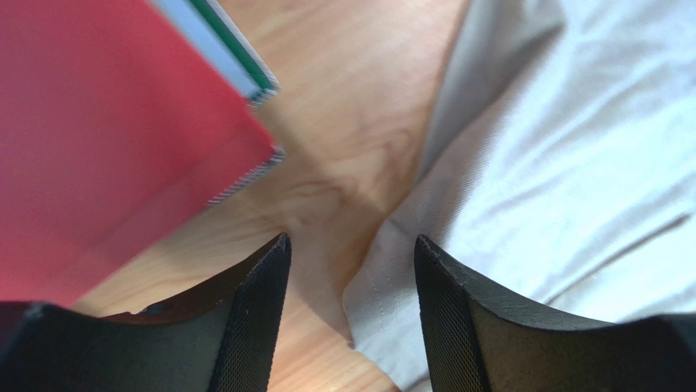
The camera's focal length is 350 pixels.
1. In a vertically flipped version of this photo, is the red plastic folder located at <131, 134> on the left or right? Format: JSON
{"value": "left"}
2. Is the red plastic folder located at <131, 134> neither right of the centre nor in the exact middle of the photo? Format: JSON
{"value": "yes"}
